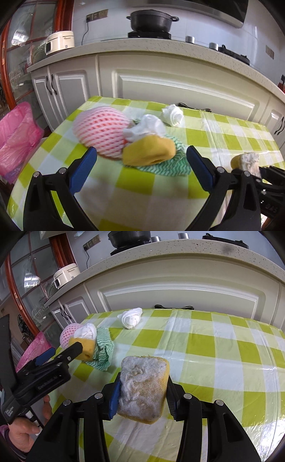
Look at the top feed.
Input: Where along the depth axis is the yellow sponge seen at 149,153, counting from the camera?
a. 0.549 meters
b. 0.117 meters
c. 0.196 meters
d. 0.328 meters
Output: b.
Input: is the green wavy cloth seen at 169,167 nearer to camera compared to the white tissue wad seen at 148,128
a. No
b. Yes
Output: a.
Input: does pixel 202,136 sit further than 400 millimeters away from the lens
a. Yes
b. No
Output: b.
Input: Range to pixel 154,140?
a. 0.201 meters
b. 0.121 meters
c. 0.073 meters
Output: b.
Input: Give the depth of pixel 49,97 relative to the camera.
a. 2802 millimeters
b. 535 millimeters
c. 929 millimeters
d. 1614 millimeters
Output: b.
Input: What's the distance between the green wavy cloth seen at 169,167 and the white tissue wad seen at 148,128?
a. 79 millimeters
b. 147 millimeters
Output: a.
